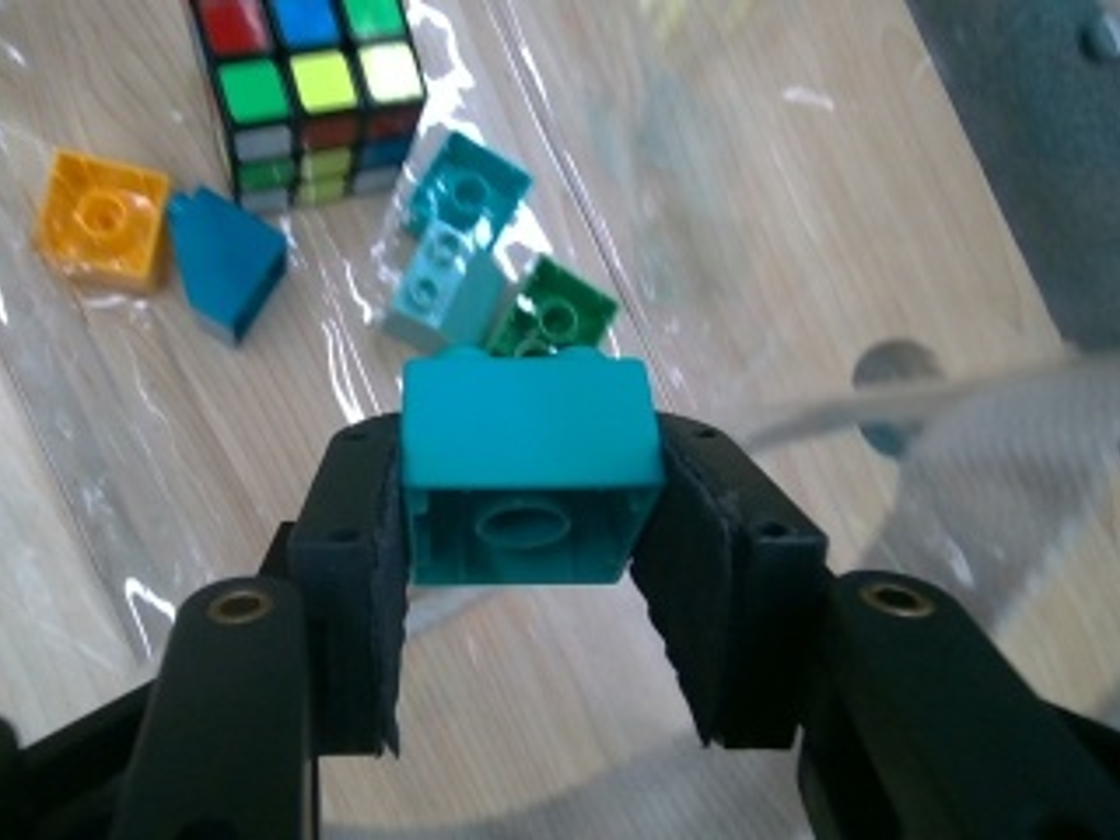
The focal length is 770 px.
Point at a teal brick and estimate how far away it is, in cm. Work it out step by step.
Position in the image: (526, 467)
Endpoints: (404, 468), (660, 462)
Apparent size = √((660 − 404)² + (468 − 462)²) = 256 px
Real size ≈ 2.8 cm
Depth = focal length × real size / apparent size = 770 × 2.8 / 256 = 8.4 cm
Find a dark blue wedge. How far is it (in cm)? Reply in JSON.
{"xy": [229, 260], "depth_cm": 21.4}
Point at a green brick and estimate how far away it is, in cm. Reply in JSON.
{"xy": [558, 316], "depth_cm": 24.6}
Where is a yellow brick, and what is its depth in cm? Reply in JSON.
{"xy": [103, 218], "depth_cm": 22.0}
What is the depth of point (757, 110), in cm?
29.7
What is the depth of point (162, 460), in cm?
23.4
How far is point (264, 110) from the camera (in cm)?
19.4
